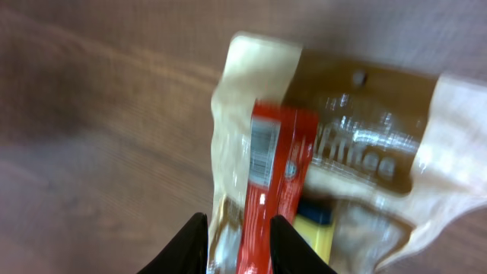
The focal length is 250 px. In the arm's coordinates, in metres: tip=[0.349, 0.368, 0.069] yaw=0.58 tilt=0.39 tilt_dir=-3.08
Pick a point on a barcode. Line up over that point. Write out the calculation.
Barcode: at (264, 136)
Where the gripper would land: (264, 188)
Offset right in the picture ≈ -0.001 m
Offset up in the picture ≈ 0.027 m
Picture right, in the arm's axes = (cos(yaw), sin(yaw)) = (cos(0.58), sin(0.58)) = (0.836, 0.548)
Picture up, in the arm's axes = (-sin(yaw), cos(yaw)) = (-0.548, 0.836)
Move = offset right * picture right + offset up * picture up = -0.001 * (0.836, 0.548) + 0.027 * (-0.548, 0.836) = (-0.016, 0.022) m
Target = tip + move = (0.349, 0.368) + (-0.016, 0.022) = (0.333, 0.390) m
Distance to move = sqrt((-0.016)^2 + 0.022^2) = 0.027 m
Already lined up (within 0.02 m)? 0.027 >= 0.02, so no
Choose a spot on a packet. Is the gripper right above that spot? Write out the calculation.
Packet: at (403, 118)
Where the gripper would land: (264, 188)
Offset right in the picture ≈ 0.062 m
Offset up in the picture ≈ 0.037 m
Picture right, in the arm's axes = (cos(yaw), sin(yaw)) = (cos(0.58), sin(0.58)) = (0.836, 0.548)
Picture up, in the arm's axes = (-sin(yaw), cos(yaw)) = (-0.548, 0.836)
Move = offset right * picture right + offset up * picture up = 0.062 * (0.836, 0.548) + 0.037 * (-0.548, 0.836) = (0.032, 0.065) m
Target = tip + move = (0.349, 0.368) + (0.032, 0.065) = (0.381, 0.433) m
Distance to move = sqrt(0.032^2 + 0.065^2) = 0.072 m
Lined up (within 0.02 m)? 0.072 >= 0.02, so no
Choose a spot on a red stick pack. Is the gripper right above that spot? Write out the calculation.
Red stick pack: at (284, 125)
Where the gripper would land: (264, 188)
Offset right in the picture ≈ 0.009 m
Offset up in the picture ≈ 0.034 m
Picture right, in the arm's axes = (cos(yaw), sin(yaw)) = (cos(0.58), sin(0.58)) = (0.836, 0.548)
Picture up, in the arm's axes = (-sin(yaw), cos(yaw)) = (-0.548, 0.836)
Move = offset right * picture right + offset up * picture up = 0.009 * (0.836, 0.548) + 0.034 * (-0.548, 0.836) = (-0.011, 0.033) m
Target = tip + move = (0.349, 0.368) + (-0.011, 0.033) = (0.338, 0.401) m
Distance to move = sqrt((-0.011)^2 + 0.033^2) = 0.035 m
Lined up (within 0.02 m)? 0.035 >= 0.02, so no
